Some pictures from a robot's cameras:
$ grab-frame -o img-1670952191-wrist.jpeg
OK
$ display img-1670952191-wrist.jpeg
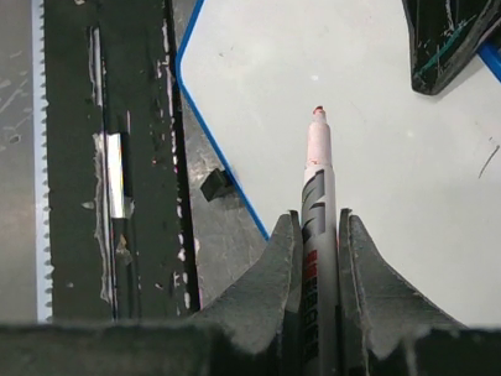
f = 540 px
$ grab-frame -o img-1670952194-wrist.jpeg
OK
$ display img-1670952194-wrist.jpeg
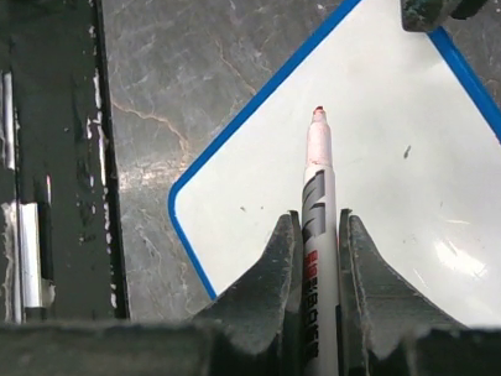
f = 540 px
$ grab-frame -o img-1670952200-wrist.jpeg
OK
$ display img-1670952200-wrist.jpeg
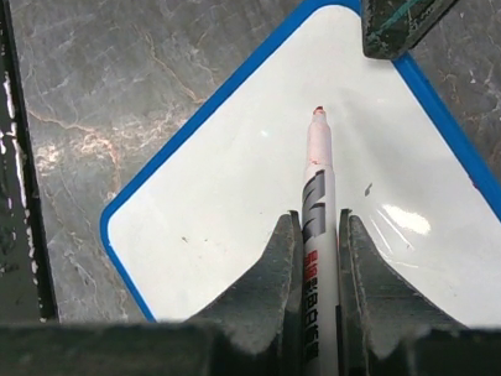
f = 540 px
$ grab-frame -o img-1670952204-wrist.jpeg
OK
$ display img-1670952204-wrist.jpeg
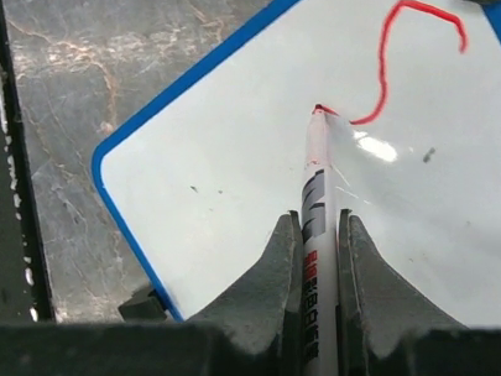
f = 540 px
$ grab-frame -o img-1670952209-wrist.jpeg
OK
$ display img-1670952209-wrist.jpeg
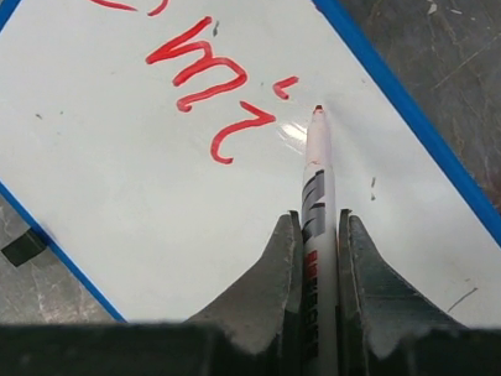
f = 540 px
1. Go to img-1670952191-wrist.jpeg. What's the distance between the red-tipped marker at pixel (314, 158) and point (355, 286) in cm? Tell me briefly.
Looks like 8 centimetres.
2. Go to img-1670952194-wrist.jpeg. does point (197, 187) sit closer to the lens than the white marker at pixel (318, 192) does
no
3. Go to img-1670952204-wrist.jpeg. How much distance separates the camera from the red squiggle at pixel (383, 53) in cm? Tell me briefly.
17 centimetres from the camera.
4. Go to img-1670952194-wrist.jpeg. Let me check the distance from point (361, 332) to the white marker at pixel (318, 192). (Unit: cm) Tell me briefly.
roughly 9 centimetres
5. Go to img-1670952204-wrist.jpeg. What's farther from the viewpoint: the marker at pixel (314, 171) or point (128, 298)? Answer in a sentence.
Point (128, 298) is the more distant one.
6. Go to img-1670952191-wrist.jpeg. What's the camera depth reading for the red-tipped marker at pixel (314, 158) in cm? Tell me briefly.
Roughly 16 centimetres.
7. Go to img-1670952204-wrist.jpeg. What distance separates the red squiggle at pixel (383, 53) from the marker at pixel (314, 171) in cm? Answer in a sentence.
My estimate is 4 centimetres.
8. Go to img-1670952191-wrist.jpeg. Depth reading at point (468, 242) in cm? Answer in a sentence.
It's roughly 24 centimetres from the lens.
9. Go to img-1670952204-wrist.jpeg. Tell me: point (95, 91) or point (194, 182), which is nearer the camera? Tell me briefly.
Point (194, 182), by the look of it.
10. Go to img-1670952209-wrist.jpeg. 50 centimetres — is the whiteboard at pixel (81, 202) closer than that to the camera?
yes
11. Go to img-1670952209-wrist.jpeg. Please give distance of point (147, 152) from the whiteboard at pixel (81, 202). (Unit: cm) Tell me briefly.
Approximately 6 centimetres.
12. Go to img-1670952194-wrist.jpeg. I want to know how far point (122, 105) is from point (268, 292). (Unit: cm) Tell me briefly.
Around 33 centimetres.
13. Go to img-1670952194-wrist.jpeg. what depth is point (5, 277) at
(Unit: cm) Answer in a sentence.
The camera is 38 centimetres from point (5, 277).
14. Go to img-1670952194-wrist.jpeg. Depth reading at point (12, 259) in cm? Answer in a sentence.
That's 38 centimetres.
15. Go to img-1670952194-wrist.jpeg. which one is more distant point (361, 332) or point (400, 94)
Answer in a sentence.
I'd go with point (400, 94).
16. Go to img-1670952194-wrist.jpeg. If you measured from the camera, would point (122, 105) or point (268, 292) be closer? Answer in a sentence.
Point (268, 292) sits closer.
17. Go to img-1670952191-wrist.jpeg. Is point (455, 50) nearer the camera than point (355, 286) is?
no
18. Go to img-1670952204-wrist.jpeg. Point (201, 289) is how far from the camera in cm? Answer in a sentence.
Its depth is about 27 centimetres.
